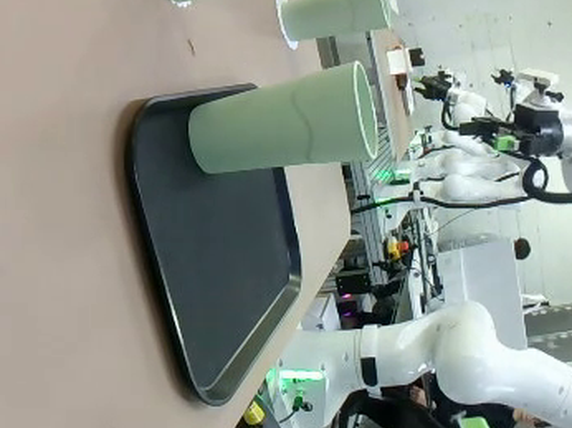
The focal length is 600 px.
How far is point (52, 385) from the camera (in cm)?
32.0
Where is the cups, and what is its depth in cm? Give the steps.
Position in the image: (283, 124)
Edge pixels: (189, 139), (373, 110)
Size in pixels = sqrt((373 - 189)^2 + (139 - 110)^2) = 186 px
Actual size: about 16.8 cm
Depth = focal length * actual size / size in pixels = 600 * 16.8 / 186 = 54.2 cm
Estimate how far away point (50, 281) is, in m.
0.33
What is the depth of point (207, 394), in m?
0.48
